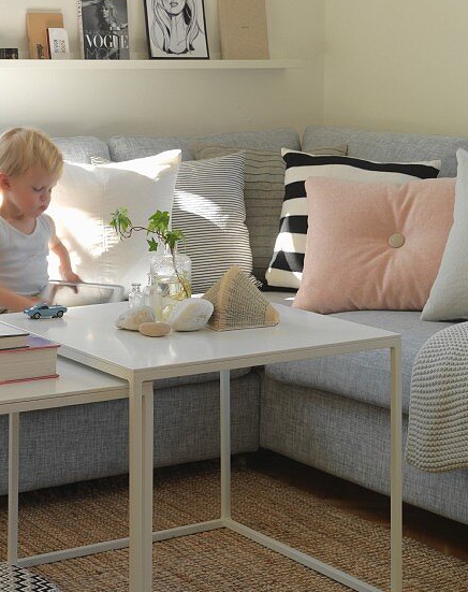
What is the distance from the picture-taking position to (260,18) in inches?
173

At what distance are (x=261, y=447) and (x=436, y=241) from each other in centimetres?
71

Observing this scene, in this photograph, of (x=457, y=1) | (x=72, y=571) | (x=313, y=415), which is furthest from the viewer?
(x=457, y=1)

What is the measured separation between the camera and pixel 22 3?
3928 millimetres

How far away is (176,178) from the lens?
366 centimetres

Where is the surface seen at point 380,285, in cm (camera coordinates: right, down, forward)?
(37, -3, 334)

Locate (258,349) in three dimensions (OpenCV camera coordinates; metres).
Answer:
(0.04, 0.10, 2.35)

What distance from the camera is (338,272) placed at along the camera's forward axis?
3387 millimetres

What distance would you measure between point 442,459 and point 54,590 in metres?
1.11

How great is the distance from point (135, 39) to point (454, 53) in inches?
39.6

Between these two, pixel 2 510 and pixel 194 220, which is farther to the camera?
pixel 194 220

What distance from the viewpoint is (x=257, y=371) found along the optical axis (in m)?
3.41

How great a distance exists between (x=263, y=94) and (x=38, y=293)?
1.65 m

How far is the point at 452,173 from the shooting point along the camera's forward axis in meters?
3.69

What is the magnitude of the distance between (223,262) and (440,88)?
998 mm

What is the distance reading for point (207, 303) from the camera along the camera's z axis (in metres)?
2.53

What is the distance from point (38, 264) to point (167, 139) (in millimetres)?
964

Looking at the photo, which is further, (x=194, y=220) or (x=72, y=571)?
(x=194, y=220)

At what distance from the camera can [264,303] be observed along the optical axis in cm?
257

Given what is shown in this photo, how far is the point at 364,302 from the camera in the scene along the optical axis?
11.0ft

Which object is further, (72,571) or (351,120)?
(351,120)

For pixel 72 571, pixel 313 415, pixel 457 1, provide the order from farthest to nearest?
pixel 457 1
pixel 313 415
pixel 72 571

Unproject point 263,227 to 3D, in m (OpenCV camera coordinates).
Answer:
(0.09, -0.20, 3.86)
